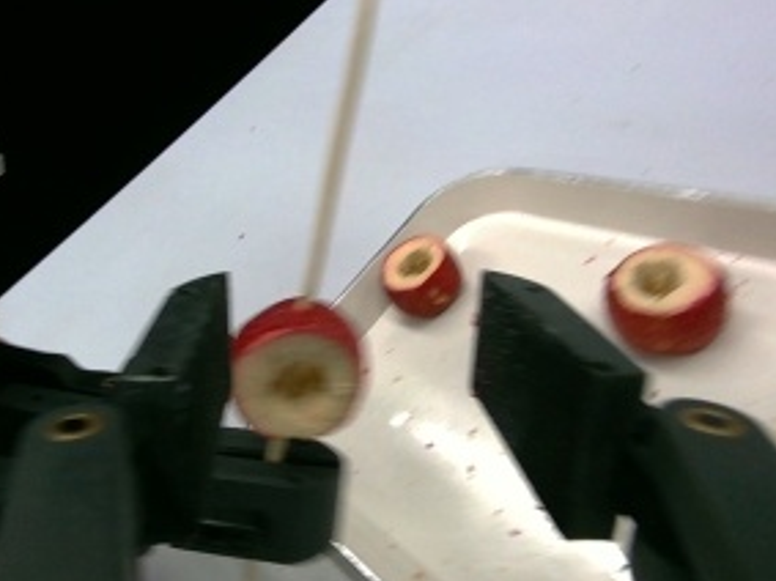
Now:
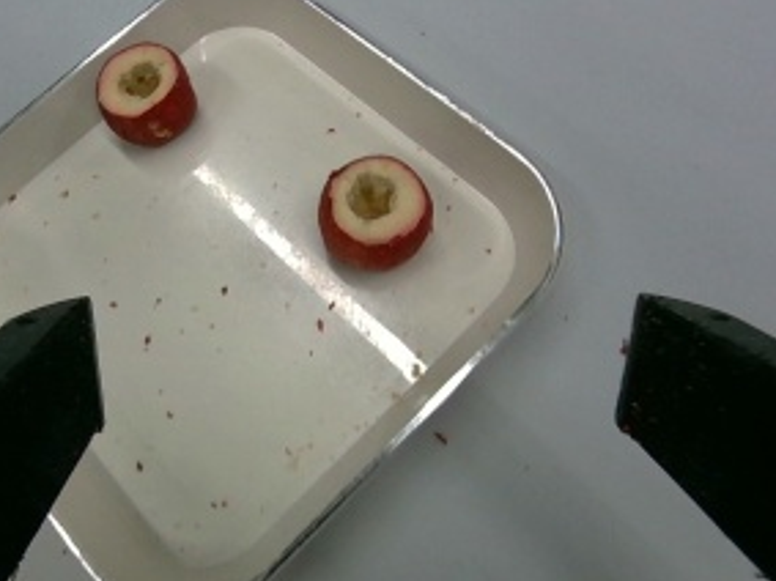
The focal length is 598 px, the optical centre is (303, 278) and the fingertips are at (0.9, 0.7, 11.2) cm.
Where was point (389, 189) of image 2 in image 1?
[671, 271]
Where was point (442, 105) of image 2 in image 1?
[694, 196]
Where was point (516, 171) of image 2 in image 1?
out of view
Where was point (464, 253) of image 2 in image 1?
out of view
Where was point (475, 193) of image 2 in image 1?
[767, 261]
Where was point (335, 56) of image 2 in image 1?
[573, 206]
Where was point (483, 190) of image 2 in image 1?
out of view
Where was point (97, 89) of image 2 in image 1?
[382, 277]
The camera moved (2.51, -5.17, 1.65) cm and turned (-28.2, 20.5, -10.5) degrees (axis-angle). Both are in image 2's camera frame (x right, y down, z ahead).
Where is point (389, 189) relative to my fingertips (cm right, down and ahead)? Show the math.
Match in image 1: (671, 271)
Lens distortion: small
With the camera's turn undone = (671, 271) rotated by (28.2, -20.5, 10.5) degrees = (463, 22)
Parallax in y = 22 - 189 = -167 px
Pixels from centre = 22 - 278 = -256 px
Depth = (focal length × move down - pixels from centre × move ahead) / parallax = (598 × (-5.17) - (-256) × 1.65) / (-167) = (-3091.66 - (-422.4)) / (-167) = -2669.26 / (-167) = 16.0 cm
Right of the camera = (x - centre x) × depth / focal length = (389 - 303) × 16.0 / 598 = 2.3 cm
Down from the camera = (y - centre y) × depth / focal length = (189 - 278) × 16.0 / 598 = -2.4 cm
From the fingertips = (right, down, depth) - fingertips = (2.3, -2.4, 16.0) - (0.9, 0.7, 11.2) = (1.4, -3.1, 4.8) cm
If I closed now, would that point be between the fingertips? no
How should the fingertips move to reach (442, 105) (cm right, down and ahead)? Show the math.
Match in image 1: (694, 196)
Lens distortion: small
With the camera's turn undone = (694, 196) rotated by (28.2, -20.5, 10.5) degrees = (509, -50)
Parallax in y = -50 - 105 = -155 px
Pixels from centre = -50 - 278 = -328 px
Depth = (focal length × move down - pixels from centre × move ahead) / parallax = (598 × (-5.17) - (-328) × 1.65) / (-155) = (-3091.66 - (-541.2)) / (-155) = -2550.46 / (-155) = 16.5 cm
Right of the camera = (x - centre x) × depth / focal length = (442 - 303) × 16.5 / 598 = 3.8 cm
Down from the camera = (y - centre y) × depth / focal length = (105 - 278) × 16.5 / 598 = -4.8 cm
From the fingertips = (right, down, depth) - fingertips = (3.8, -4.8, 16.5) - (0.9, 0.7, 11.2) = (2.9, -5.5, 5.3) cm
If I closed now, would that point be between the fingertips? no
